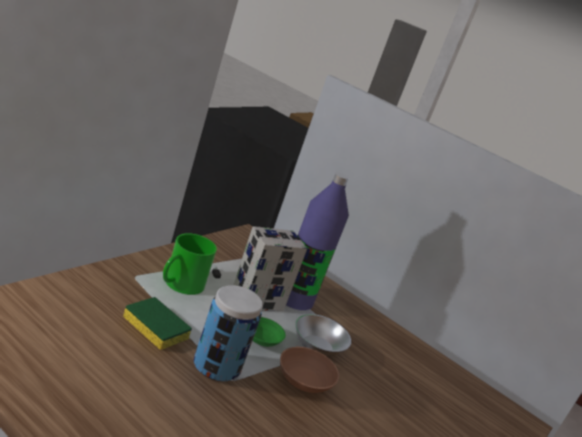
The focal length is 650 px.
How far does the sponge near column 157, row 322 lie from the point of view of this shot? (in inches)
46.1 in

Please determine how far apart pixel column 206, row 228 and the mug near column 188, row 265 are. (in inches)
48.7 in

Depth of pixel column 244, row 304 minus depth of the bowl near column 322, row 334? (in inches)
-10.2 in

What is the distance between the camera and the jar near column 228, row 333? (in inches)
42.3 in

